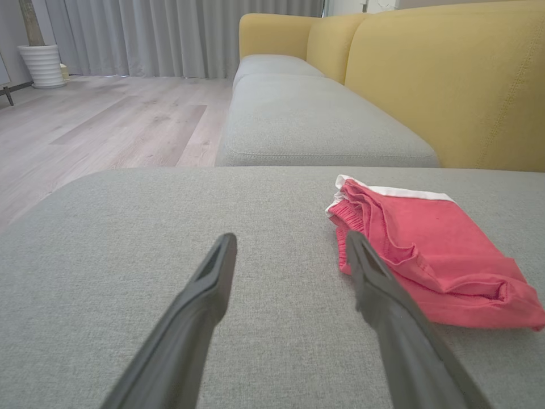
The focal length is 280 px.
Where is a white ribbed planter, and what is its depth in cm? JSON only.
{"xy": [41, 55], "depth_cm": 240.4}
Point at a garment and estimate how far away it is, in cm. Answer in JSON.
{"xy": [464, 283], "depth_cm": 19.7}
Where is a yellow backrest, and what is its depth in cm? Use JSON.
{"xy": [495, 74], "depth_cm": 57.9}
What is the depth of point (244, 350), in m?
0.199
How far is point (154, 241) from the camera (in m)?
0.288
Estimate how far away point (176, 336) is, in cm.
6.3
